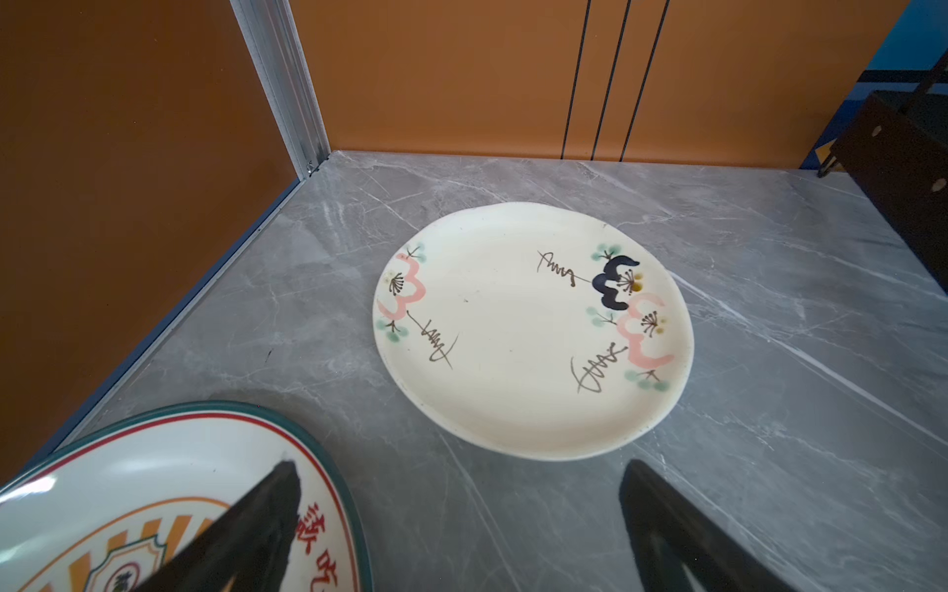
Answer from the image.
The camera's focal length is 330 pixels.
the white plate seen at (x=534, y=340) distance (gripper tips): 0.126 metres
